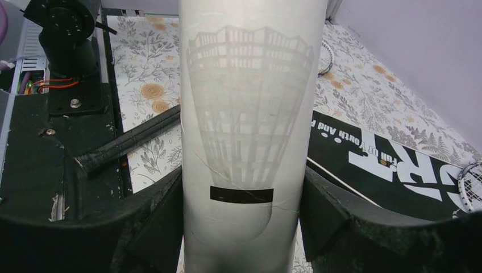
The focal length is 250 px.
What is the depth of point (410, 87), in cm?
66.0
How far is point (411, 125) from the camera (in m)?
0.547
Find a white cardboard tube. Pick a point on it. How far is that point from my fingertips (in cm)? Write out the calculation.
Where the fingertips would meet: at (242, 169), depth ≈ 14.9 cm
White cardboard tube: at (252, 39), depth ≈ 8.0 cm
Forward = object depth − fingertip depth = 8.0 − 14.9 = -6.9 cm
Right of the fingertips ≈ 0.4 cm
Down from the fingertips ≈ -5.1 cm
Distance = √(forward² + right² + down²) = √((-6.9)² + 0.4² + (-5.1)²) = 8.6 cm
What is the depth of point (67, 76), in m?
0.376
